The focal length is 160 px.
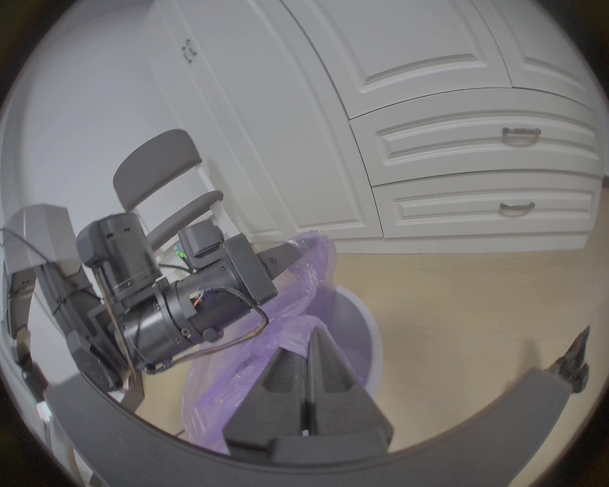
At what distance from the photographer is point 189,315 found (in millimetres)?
100

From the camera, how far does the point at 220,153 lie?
0.619 meters

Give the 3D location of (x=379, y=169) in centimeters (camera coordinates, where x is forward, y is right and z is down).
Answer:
(37.7, 19.3, -19.2)

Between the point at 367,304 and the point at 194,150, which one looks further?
the point at 194,150

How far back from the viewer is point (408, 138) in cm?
29.1

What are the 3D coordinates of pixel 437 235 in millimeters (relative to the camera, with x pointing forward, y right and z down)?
(398, 390, -27)

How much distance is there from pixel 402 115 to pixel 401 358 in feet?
1.735

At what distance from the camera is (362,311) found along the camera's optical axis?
180 mm

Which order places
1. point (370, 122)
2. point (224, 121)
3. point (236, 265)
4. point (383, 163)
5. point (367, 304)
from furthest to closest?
point (224, 121), point (367, 304), point (383, 163), point (370, 122), point (236, 265)

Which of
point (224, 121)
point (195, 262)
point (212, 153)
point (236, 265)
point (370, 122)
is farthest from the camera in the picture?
point (212, 153)

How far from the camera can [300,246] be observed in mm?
162

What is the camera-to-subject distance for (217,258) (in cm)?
13.2

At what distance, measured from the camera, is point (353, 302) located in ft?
0.644

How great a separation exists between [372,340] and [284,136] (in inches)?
21.19

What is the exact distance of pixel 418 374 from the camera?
236 millimetres

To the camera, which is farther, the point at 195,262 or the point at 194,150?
the point at 194,150

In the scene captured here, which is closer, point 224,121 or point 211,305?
point 211,305

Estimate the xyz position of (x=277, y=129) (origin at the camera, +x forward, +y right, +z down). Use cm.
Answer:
(43.8, -8.1, -35.1)

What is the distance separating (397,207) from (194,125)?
912 mm

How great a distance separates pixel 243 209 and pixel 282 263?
0.759 m

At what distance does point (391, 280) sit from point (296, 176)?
0.452 metres

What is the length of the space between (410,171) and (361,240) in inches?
11.60

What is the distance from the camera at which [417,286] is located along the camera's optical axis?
40.2 centimetres
